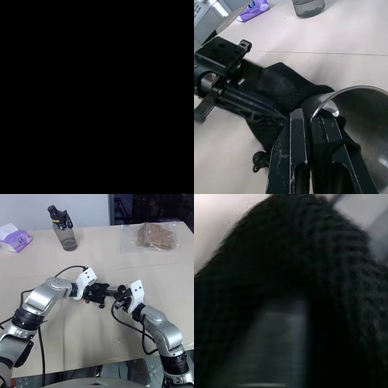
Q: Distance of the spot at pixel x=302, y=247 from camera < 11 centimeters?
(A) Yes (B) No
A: (A) Yes
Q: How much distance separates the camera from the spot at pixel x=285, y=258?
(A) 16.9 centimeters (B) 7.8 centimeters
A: (B) 7.8 centimeters
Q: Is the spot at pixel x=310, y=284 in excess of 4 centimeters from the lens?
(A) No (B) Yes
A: (B) Yes
